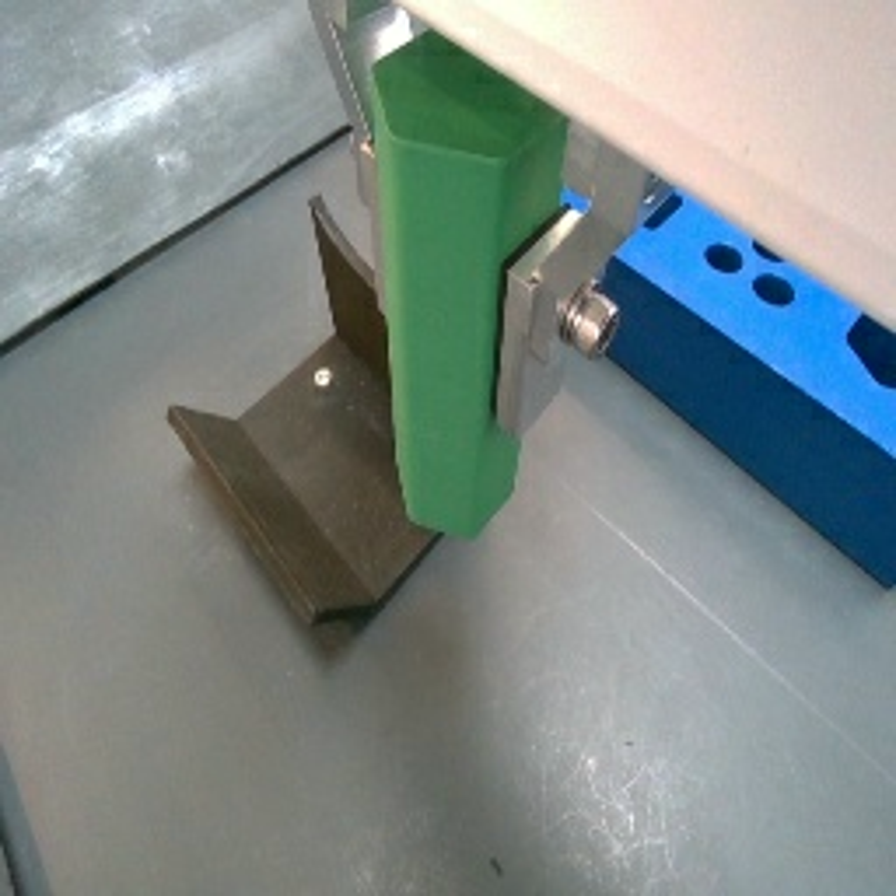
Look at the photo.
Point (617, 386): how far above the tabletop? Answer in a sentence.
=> It's 0.0 centimetres up.
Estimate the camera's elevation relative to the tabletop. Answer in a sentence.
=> It's 22.4 centimetres up.
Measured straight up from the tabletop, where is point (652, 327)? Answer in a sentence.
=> It's 3.0 centimetres up.
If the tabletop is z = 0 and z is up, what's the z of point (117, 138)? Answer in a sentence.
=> Its height is 4.6 centimetres.
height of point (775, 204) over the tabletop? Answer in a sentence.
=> Its height is 18.7 centimetres.
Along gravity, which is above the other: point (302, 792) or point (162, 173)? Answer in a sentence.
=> Point (162, 173) is higher.
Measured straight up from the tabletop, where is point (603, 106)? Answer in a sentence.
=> It's 18.8 centimetres up.
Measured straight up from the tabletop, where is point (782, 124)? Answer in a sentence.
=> It's 19.2 centimetres up.
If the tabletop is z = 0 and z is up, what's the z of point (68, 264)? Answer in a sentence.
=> Its height is 1.7 centimetres.
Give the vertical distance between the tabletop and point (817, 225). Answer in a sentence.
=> Its height is 18.6 centimetres.
